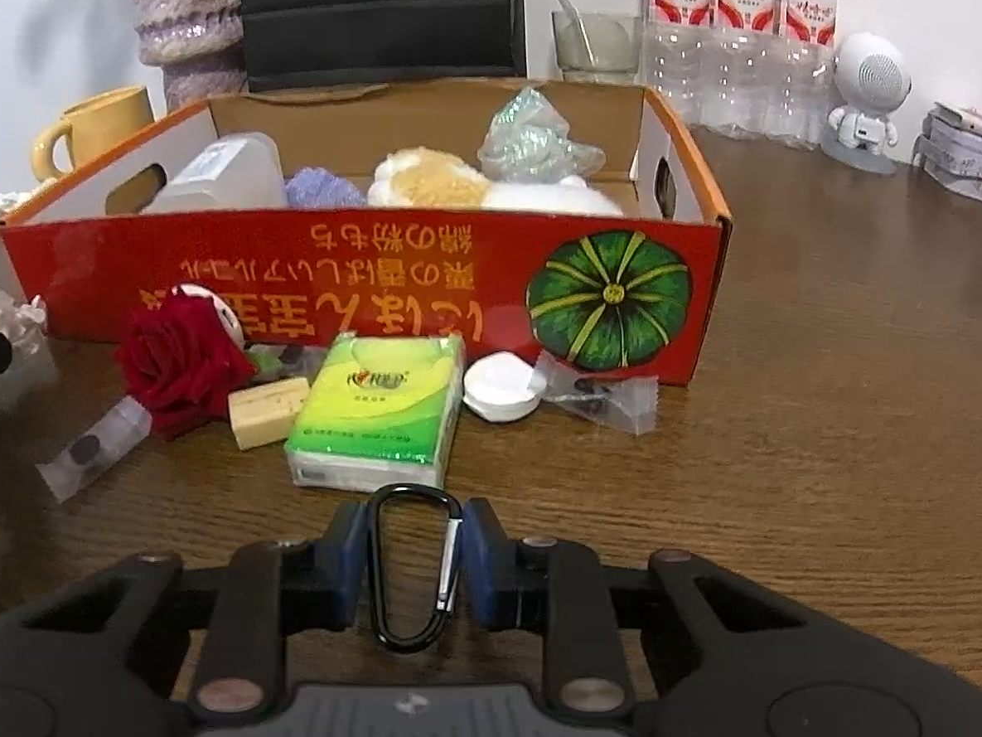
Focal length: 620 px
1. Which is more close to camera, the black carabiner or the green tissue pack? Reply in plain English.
Of the black carabiner and the green tissue pack, the one in front from the camera's view is the black carabiner.
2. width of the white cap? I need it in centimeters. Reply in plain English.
For the white cap, the width is 2.9 cm.
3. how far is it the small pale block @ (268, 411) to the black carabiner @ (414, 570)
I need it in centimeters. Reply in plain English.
Going straight from the small pale block to the black carabiner covers 8.3 cm.
